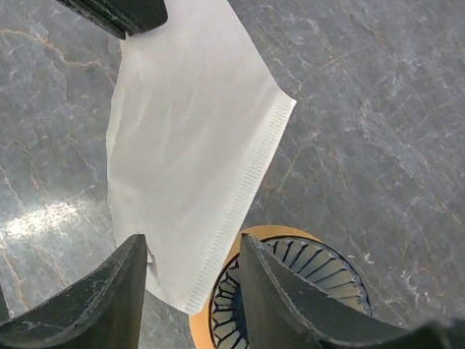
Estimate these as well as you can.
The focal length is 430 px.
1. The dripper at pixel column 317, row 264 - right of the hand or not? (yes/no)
Yes
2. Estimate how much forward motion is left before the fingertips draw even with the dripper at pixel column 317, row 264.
55 mm
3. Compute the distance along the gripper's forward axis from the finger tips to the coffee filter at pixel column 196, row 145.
30 mm
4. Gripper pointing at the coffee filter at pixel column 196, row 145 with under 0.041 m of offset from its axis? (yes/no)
Yes
